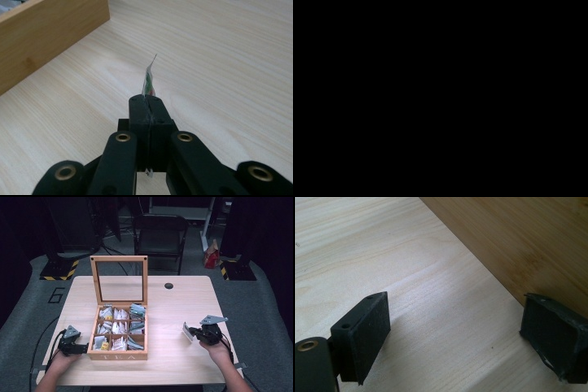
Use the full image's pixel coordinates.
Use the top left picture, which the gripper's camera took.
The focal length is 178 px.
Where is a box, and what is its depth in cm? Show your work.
Location: (16, 45)
Endpoints: (4, 13), (41, 66)
Apparent size = sqrt((41 - 4)**2 + (66 - 13)**2) = 65 px
Actual size ~ 7.3 cm
Depth = focal length * actual size / apparent size = 178 * 7.3 / 65 = 20.0 cm
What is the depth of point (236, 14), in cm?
28.6
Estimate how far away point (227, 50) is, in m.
0.242
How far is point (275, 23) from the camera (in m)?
0.269
